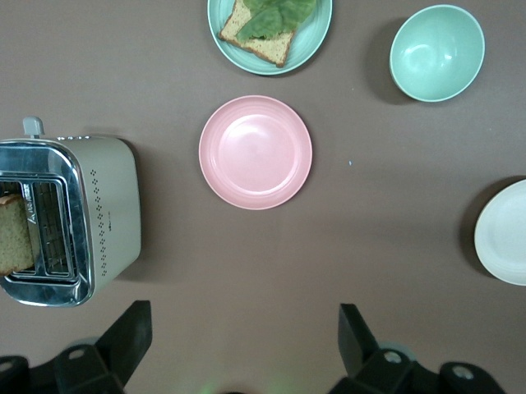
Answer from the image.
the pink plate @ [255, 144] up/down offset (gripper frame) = 12.7 cm up
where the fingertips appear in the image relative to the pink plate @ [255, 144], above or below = below
